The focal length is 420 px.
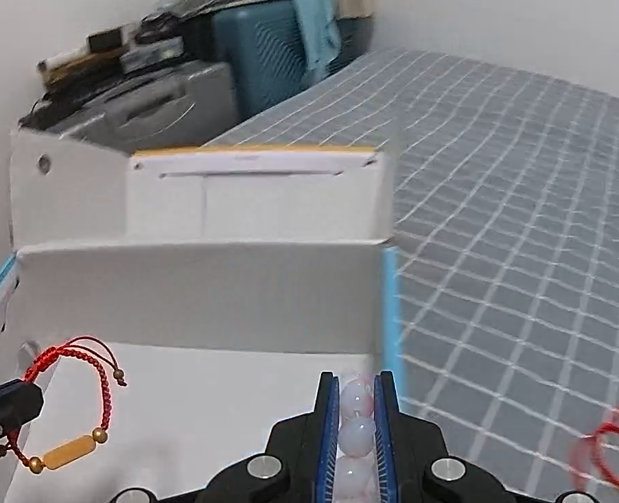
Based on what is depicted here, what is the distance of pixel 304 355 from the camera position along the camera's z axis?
1.177 feet

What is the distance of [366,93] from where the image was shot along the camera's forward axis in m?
0.935

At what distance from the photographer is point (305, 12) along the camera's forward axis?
0.944 metres

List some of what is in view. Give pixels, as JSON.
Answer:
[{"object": "pale bead bracelet", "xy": [355, 419]}]

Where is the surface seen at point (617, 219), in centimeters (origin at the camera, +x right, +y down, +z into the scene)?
(45.2, -5.7, 50.4)

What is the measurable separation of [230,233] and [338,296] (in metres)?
0.248

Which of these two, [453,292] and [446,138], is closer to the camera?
[453,292]

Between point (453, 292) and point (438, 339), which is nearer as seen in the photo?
point (438, 339)

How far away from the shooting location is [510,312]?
0.381m

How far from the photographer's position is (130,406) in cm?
32.8

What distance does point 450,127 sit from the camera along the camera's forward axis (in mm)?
782

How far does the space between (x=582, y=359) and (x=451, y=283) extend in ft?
0.527

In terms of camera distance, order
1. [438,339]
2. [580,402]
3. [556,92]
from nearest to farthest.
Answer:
[580,402]
[438,339]
[556,92]

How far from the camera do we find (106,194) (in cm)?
49.2

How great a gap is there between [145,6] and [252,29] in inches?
12.06

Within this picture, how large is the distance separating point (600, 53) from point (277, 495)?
1.141 m

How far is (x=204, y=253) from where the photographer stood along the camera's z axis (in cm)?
30.3

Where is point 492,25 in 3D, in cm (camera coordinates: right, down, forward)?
(46.0, -61.1, 92.7)
